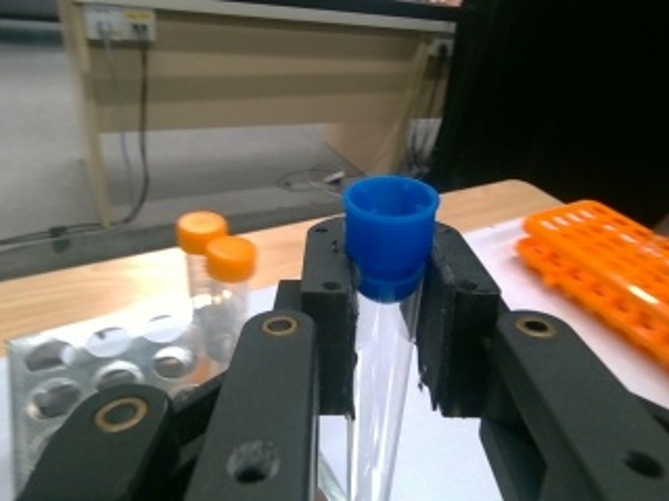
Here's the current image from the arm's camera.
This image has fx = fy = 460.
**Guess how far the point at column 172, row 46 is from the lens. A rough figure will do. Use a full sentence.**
Relative to the camera, the point at column 172, row 46 sits at a depth of 4 ft.

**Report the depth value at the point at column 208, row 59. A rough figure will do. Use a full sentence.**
In this image, the depth of the point at column 208, row 59 is roughly 5 ft.

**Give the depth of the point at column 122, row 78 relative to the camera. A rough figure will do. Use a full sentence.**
In camera coordinates, the point at column 122, row 78 has a depth of 4 ft.

